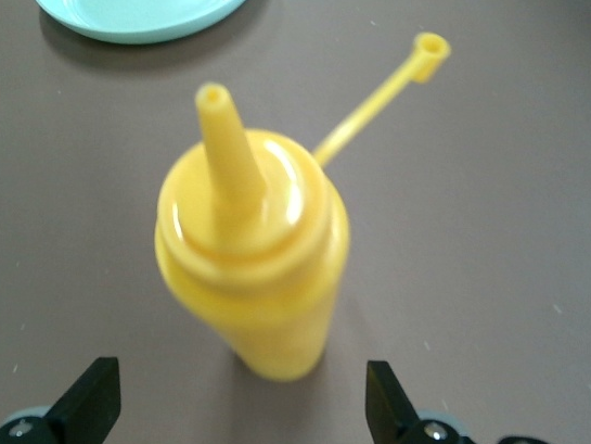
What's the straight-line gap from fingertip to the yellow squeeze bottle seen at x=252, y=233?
98 millimeters.
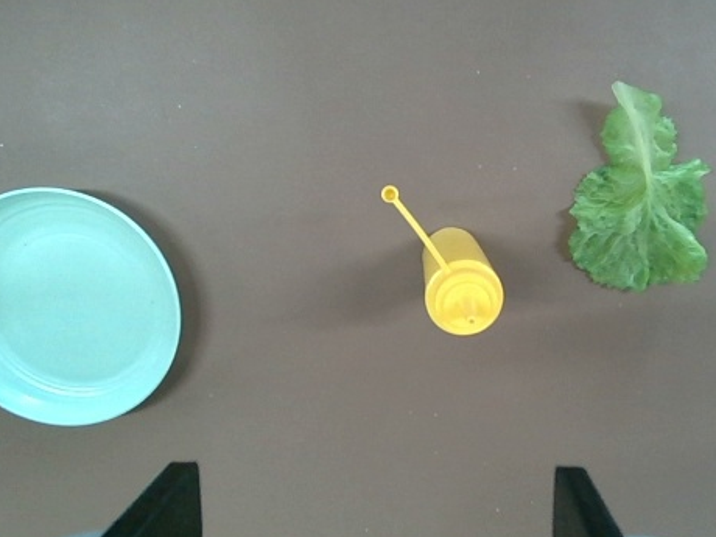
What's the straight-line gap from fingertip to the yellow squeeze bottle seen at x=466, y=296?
199 millimeters.
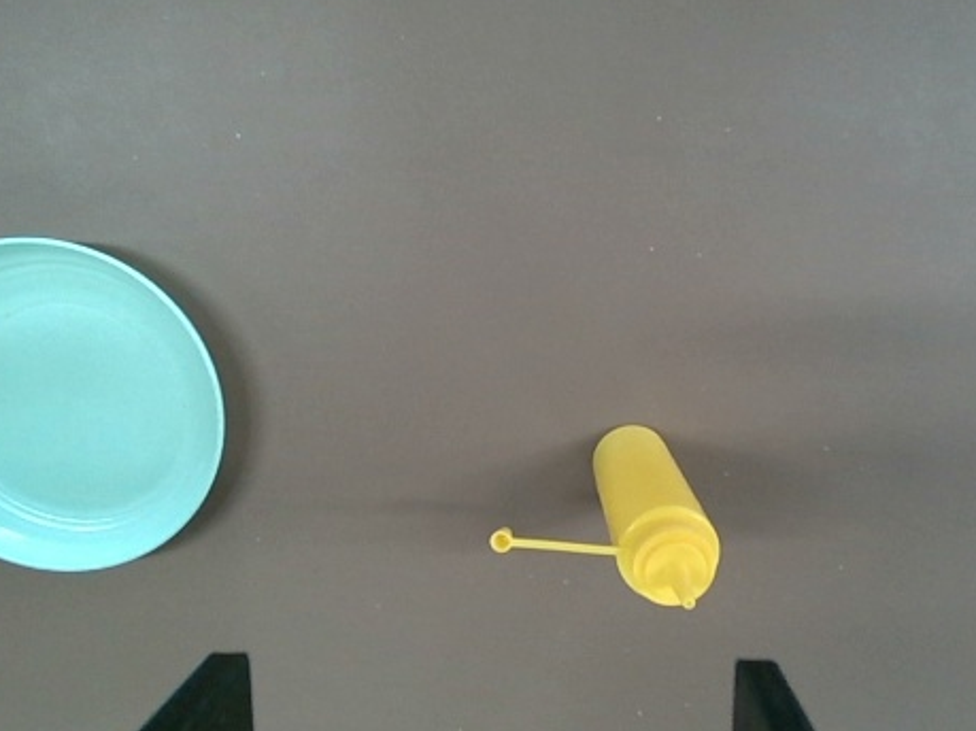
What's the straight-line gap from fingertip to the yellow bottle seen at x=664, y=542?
211 millimeters.
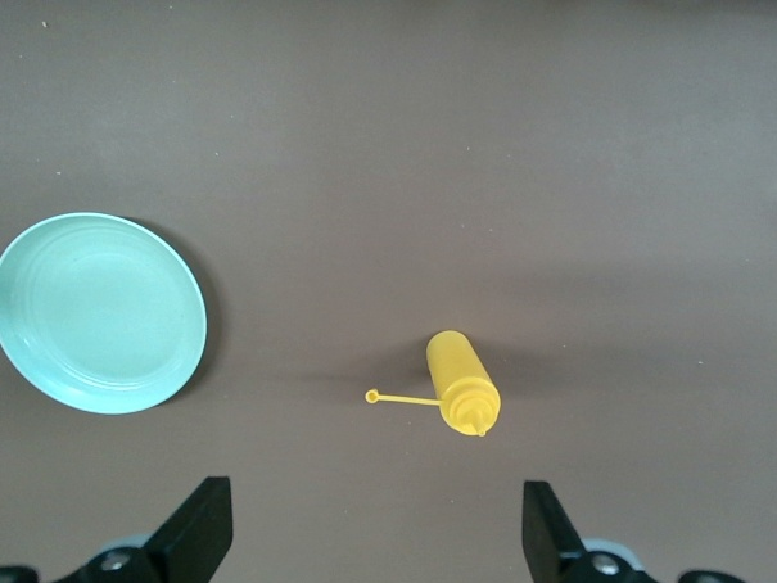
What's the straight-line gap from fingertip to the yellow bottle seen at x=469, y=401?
217 millimeters.
